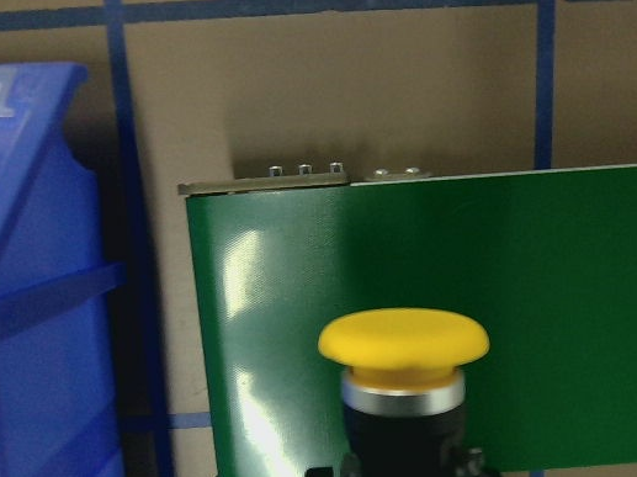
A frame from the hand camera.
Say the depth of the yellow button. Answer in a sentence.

In this image, the depth of the yellow button is roughly 14.6cm.

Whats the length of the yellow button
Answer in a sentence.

From one end to the other, the yellow button is roughly 4.7cm.

